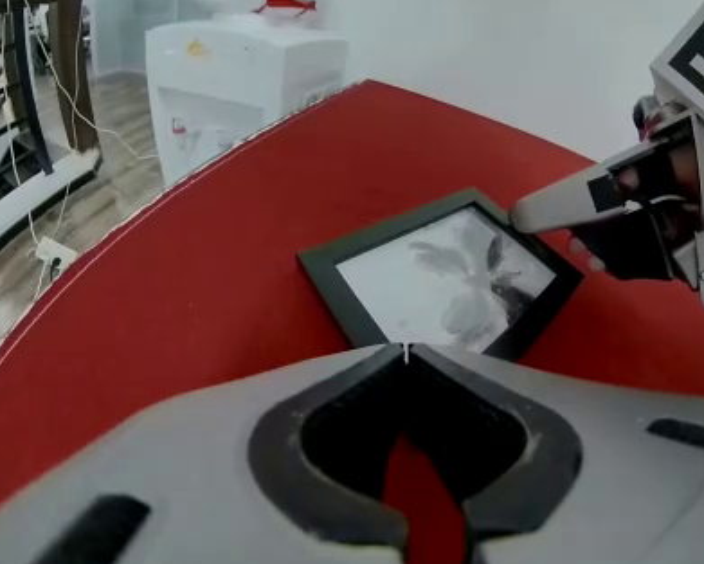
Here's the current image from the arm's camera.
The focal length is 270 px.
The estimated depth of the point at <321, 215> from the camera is 0.195m.
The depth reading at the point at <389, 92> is 0.470m.
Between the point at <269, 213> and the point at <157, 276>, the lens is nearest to the point at <157, 276>.
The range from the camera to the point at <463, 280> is 0.158m.
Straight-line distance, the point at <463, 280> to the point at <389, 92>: 0.501m.
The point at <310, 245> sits 0.174m from the camera.
